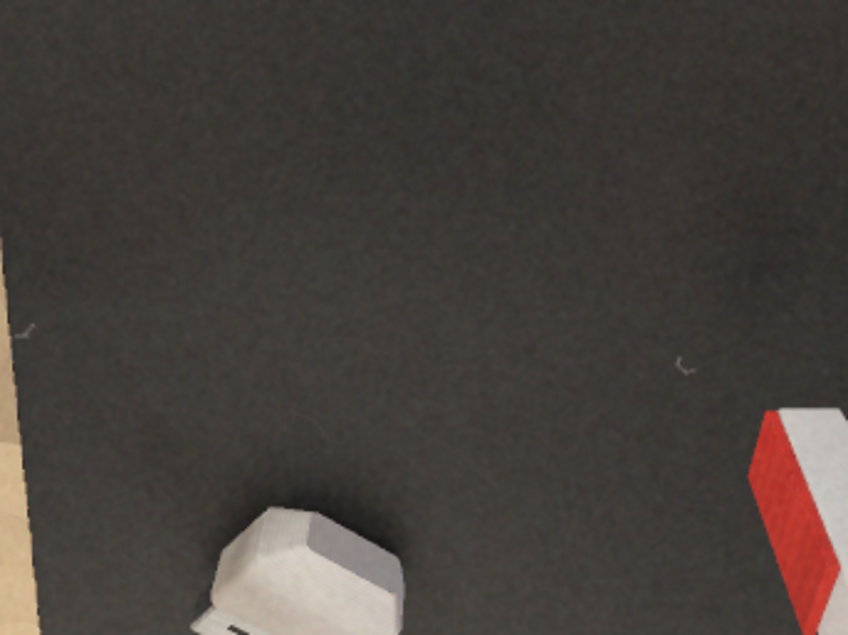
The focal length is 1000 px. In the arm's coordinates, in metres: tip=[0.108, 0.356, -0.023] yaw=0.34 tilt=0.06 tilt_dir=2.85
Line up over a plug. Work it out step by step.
Plug: at (302, 594)
Spot straight below the gripper: (365, 331)
Offset right in the image ≈ -0.011 m
Offset up in the image ≈ -0.046 m
Image right, in the arm's axes = (cos(yaw), sin(yaw)) = (cos(0.34), sin(0.34)) = (0.943, 0.333)
Image up, in the arm's axes = (-sin(yaw), cos(yaw)) = (-0.333, 0.943)
Move = offset right * image right + offset up * image up = -0.011 * (0.943, 0.333) + (-0.046) * (-0.333, 0.943) = (0.005, -0.047) m
Target = tip + move = (0.108, 0.356) + (0.005, -0.047) = (0.113, 0.309) m
Distance to move = sqrt(0.005^2 + (-0.047)^2) = 0.047 m
Lined up before the move (within 0.02 m)? 0.047 >= 0.02, so no
